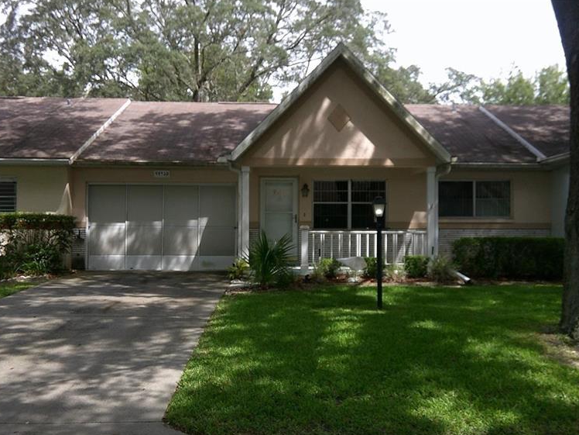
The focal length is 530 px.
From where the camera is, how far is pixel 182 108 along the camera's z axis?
17957mm

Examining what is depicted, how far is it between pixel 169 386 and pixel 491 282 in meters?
8.60

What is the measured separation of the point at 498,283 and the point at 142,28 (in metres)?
23.1

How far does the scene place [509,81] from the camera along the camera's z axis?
45.1 metres

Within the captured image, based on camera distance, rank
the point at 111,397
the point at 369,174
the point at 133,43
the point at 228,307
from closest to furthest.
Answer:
the point at 111,397, the point at 228,307, the point at 369,174, the point at 133,43

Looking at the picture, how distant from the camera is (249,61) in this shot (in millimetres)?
29503

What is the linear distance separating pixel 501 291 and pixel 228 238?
6979 millimetres

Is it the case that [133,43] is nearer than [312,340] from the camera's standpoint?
No

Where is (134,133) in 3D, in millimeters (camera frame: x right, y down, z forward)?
(-4394, -2369, 15231)

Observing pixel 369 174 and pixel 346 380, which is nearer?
pixel 346 380

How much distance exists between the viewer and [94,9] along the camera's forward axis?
28.9 m

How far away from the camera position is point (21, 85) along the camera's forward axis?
95.1 ft

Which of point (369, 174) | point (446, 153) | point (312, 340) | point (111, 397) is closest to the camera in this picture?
point (111, 397)

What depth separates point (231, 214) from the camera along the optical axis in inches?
559

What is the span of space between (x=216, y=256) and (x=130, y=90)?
1744cm

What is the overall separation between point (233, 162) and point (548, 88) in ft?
128

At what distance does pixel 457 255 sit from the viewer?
12654 millimetres

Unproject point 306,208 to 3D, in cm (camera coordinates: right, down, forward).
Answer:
(46, -24, 1394)

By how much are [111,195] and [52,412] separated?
10.0m

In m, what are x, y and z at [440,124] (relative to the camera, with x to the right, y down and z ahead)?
(4.62, -2.85, 16.31)

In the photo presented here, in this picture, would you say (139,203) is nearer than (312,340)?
No

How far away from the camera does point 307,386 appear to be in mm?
5014

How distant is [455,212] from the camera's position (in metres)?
14.3
